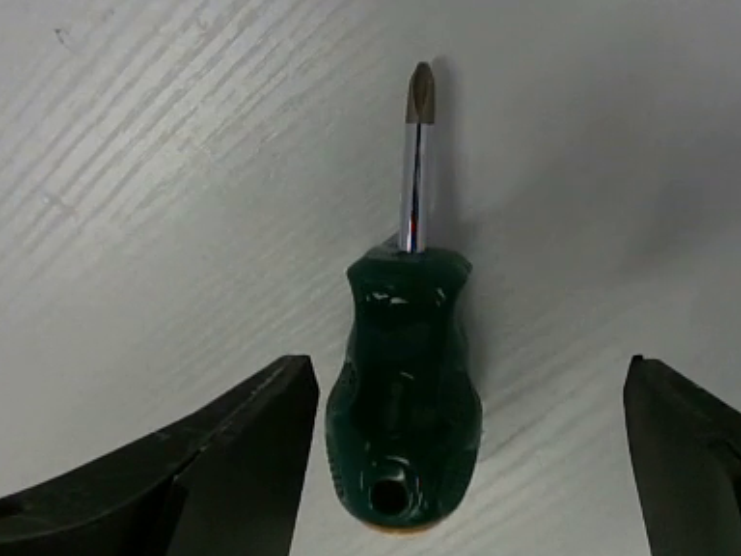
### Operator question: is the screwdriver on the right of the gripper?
no

